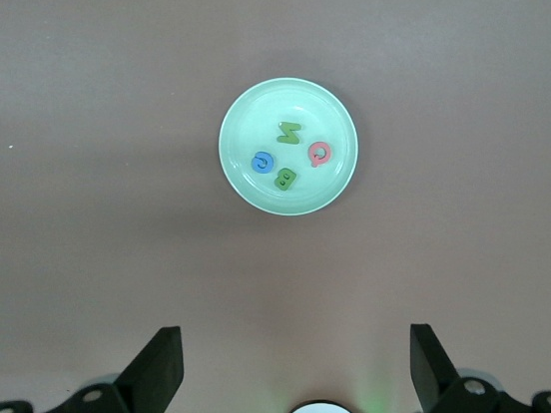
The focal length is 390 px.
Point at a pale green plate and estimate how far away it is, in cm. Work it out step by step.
Position in the image: (240, 165)
Edge pixels: (219, 147), (357, 147)
Size in the image = 357 - 219 = 138 px
Physical size ~ 19.8 cm
Distance = focal length * physical size / size in the image = 390 * 19.8 / 138 = 56.0 cm
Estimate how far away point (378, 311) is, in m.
0.644
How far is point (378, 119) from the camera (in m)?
0.563
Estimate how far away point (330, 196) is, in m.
0.573
